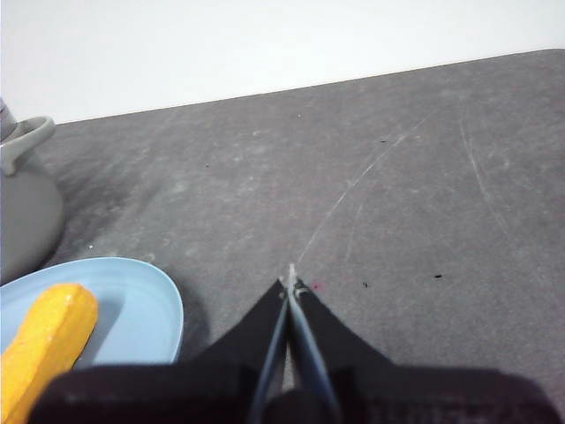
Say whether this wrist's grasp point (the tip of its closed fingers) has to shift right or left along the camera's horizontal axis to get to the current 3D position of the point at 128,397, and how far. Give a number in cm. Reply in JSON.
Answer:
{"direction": "left", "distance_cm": 2.1}

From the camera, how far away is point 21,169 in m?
0.337

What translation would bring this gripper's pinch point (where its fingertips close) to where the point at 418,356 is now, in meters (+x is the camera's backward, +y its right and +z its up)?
(-0.106, 0.077, -0.061)

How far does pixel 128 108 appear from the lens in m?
0.770

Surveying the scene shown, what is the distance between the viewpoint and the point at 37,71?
733 millimetres

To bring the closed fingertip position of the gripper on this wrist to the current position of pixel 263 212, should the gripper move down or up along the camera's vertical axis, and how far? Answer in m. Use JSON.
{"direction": "up", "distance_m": 0.024}

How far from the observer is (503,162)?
1.338 ft

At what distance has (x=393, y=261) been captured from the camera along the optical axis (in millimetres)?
311

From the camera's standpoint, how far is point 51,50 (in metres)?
0.710

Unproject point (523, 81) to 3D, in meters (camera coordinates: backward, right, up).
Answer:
(-0.581, 0.340, 0.188)

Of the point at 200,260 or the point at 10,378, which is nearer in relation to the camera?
the point at 10,378

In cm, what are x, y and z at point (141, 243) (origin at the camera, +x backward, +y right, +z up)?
(-38.8, -14.4, -3.2)

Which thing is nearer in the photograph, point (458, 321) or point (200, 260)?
point (458, 321)

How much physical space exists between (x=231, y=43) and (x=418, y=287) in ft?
1.881

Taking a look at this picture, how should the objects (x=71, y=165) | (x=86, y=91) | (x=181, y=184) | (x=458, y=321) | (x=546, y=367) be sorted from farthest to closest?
(x=86, y=91), (x=71, y=165), (x=181, y=184), (x=458, y=321), (x=546, y=367)

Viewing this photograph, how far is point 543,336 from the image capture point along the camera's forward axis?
0.777 feet

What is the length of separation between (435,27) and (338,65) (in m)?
0.169

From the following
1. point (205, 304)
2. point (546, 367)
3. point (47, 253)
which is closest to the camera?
point (546, 367)

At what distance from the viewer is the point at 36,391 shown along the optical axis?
0.225 meters

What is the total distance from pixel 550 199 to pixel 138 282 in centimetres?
35.4

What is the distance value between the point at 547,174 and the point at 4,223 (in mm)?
478

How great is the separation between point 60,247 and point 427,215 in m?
0.358

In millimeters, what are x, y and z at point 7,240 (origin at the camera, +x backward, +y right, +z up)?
(-324, -229, -24)

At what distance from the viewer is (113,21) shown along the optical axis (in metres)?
0.681

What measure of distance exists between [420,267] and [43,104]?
77.9 centimetres

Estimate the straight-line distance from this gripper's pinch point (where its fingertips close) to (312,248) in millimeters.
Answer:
208

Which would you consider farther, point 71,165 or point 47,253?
point 71,165
